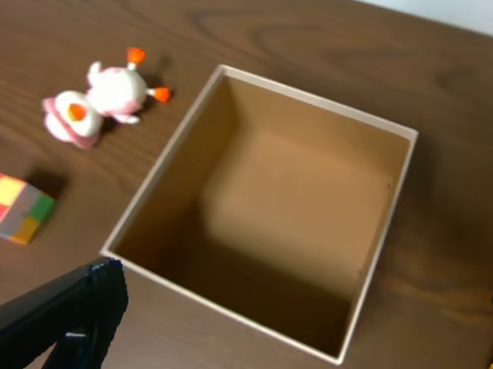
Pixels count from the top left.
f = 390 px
Working up from the photo's lower edge, would the pink toy at <114, 97> be met sooner than the colour cube at <1, 206>?
no
If someone blew on the colour cube at <1, 206> from the side facing away from the middle of the photo, which way would it drift in the image, left or right?
right
Which way, left or right, should the robot turn its wrist to bring the colour cube at <1, 206> to the middle of the picture?
left
Suppose the picture is drawn on a screen starting at its top row. Which shows up first, the colour cube at <1, 206> or the pink toy at <114, 97>?
the pink toy
Suppose a robot must pull the pink toy at <114, 97>, not push it, so it lines up with the image centre. Which side of the pink toy at <114, 97> should the gripper hold, left or right?
right
